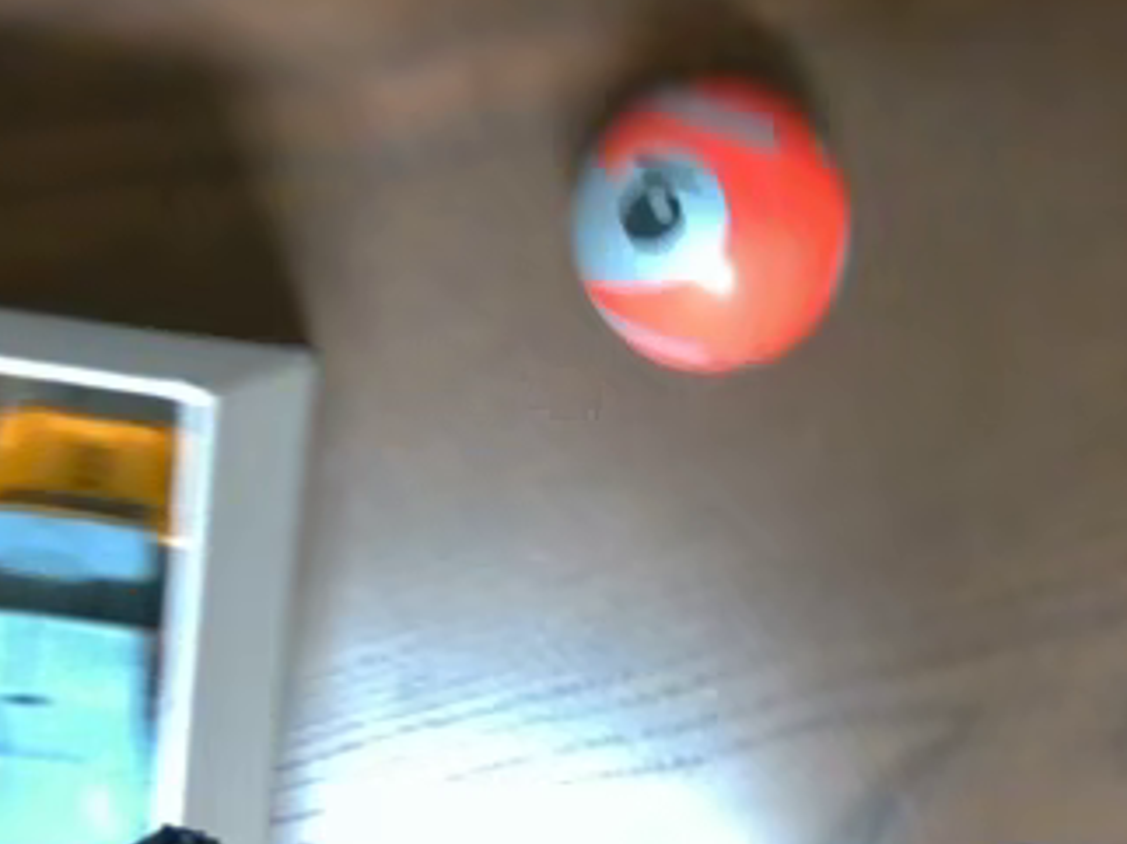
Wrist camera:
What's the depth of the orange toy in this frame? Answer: 217 mm
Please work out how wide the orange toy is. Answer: 55 mm
